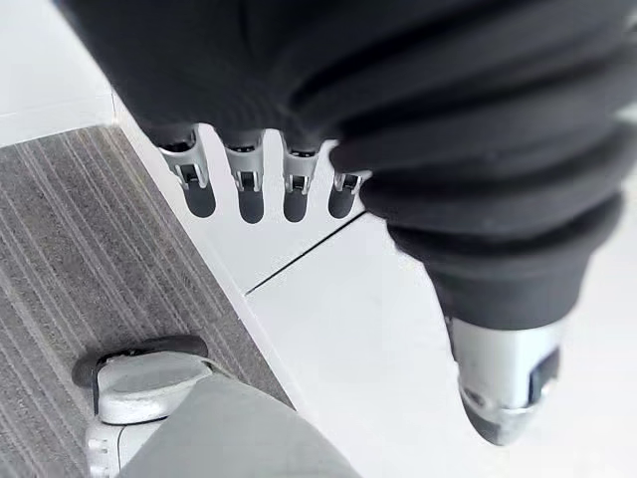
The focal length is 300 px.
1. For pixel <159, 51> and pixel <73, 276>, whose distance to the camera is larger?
Pixel <73, 276>.
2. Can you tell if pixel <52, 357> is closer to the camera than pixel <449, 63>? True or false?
False.
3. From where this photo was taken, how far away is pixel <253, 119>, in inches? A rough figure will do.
3 inches.
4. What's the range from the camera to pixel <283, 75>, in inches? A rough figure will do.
2 inches.
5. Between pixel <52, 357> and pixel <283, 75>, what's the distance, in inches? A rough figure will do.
24 inches.
